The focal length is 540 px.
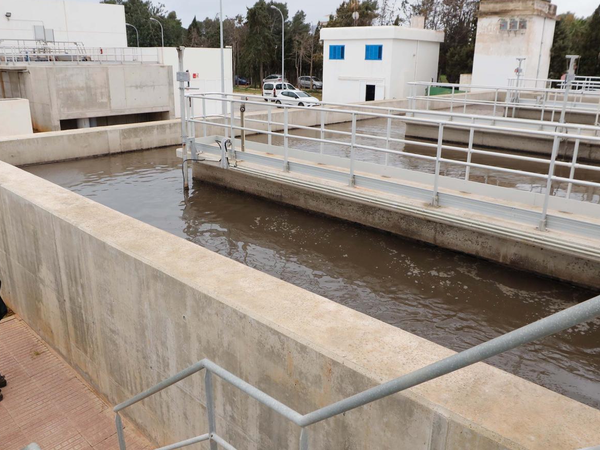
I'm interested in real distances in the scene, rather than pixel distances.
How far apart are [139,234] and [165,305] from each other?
1.15m

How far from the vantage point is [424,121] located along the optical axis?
7.20m

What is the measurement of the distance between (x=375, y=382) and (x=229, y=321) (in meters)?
1.43

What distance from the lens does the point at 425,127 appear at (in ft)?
57.3

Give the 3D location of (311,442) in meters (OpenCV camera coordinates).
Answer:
(0.08, 1.50, 3.77)

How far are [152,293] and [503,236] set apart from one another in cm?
448

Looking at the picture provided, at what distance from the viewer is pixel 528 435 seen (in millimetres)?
2783

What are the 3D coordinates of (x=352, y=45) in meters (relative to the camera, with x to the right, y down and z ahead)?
(3.17, -11.01, 32.56)

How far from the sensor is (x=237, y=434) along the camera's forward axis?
4460 mm

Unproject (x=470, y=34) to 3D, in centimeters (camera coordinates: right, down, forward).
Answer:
(1477, -1655, 4653)

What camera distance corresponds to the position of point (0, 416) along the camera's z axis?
5.92 metres

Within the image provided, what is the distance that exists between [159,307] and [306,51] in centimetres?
5880

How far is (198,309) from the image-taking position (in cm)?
448

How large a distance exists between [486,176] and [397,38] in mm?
23091

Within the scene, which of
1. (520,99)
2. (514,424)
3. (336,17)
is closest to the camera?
(514,424)

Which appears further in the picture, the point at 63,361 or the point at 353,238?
the point at 353,238

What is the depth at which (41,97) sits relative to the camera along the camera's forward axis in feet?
74.5

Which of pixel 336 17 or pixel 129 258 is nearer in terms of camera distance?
pixel 129 258

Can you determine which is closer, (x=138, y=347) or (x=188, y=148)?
(x=138, y=347)

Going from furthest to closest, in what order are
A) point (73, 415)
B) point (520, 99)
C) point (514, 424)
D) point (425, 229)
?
point (520, 99), point (425, 229), point (73, 415), point (514, 424)

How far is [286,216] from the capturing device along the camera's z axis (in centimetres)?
966

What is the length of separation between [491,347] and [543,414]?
5.78 ft

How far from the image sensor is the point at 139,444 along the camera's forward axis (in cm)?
572
